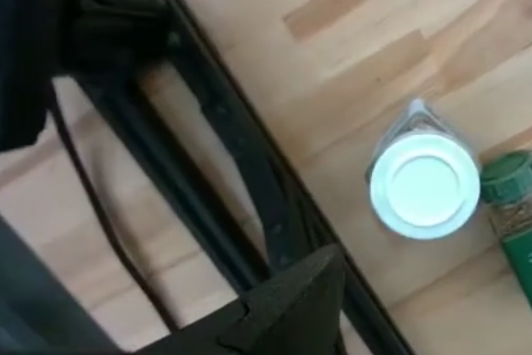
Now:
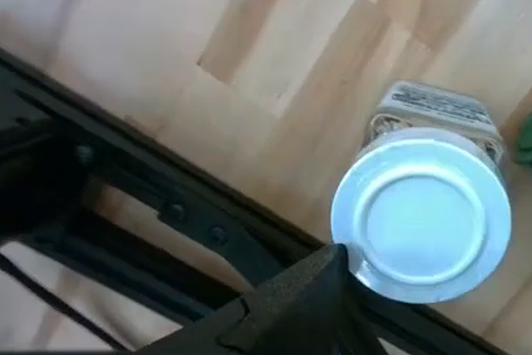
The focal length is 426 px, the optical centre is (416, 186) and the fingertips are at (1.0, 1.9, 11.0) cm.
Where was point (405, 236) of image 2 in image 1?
[414, 192]
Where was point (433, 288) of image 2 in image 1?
[413, 228]
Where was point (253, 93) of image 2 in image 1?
[311, 57]
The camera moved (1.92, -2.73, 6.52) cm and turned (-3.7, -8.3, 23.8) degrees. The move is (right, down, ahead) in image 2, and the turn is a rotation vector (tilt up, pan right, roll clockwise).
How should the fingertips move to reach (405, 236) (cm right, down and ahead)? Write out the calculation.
Same point in image 1: (414, 192)
Lens distortion: small
Corrected for the turn = (414, 192) rotated by (3.7, 8.3, -23.8) degrees = (471, 153)
Parallax in y = 153 - 236 = -83 px
Pixels from centre = 153 - 186 = -33 px
Depth = (focal length * move down - pixels from centre * move ahead) / parallax = (426 * (-2.73) - (-33) * 6.52) / (-83) = (-1162.98 - (-215.16)) / (-83) = -947.82 / (-83) = 11.4 cm
Right of the camera = (x - centre x) * depth / focal length = (405 - 416) * 11.4 / 426 = -0.3 cm
Down from the camera = (y - centre y) * depth / focal length = (236 - 186) * 11.4 / 426 = 1.3 cm
From the fingertips = (right, down, depth) - fingertips = (-0.3, 1.3, 11.4) - (1.0, 1.9, 11.0) = (-1.3, -0.6, 0.4) cm
Between the fingers? maybe
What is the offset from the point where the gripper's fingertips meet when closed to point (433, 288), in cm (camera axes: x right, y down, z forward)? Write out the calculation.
Same point in image 1: (413, 228)
Lens distortion: small
Corrected for the turn = (413, 228) rotated by (3.7, 8.3, -23.8) degrees = (485, 186)
Parallax in y = 186 - 288 = -102 px
Pixels from centre = 186 - 186 = 0 px
Depth = (focal length * move down - pixels from centre * move ahead) / parallax = (426 * (-2.73) - 0 * 6.52) / (-102) = (-1162.98 - 0) / (-102) = -1162.98 / (-102) = 11.4 cm
Right of the camera = (x - centre x) * depth / focal length = (433 - 416) * 11.4 / 426 = 0.5 cm
Down from the camera = (y - centre y) * depth / focal length = (288 - 186) * 11.4 / 426 = 2.7 cm
From the fingertips = (right, down, depth) - fingertips = (0.5, 2.7, 11.4) - (1.0, 1.9, 11.0) = (-0.5, 0.8, 0.4) cm
Between the fingers? yes
